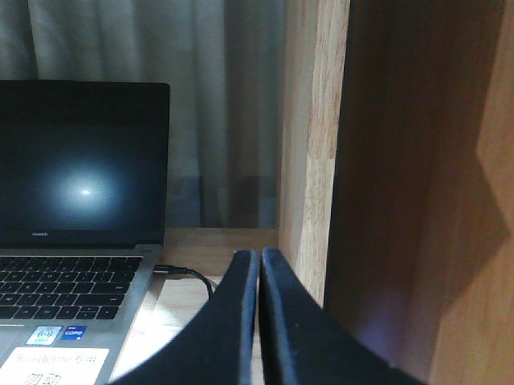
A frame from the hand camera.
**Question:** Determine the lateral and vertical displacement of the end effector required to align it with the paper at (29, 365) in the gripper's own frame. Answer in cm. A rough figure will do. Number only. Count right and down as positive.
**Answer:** [-18, 19]

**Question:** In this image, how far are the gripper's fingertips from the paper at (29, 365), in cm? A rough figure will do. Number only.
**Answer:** 30

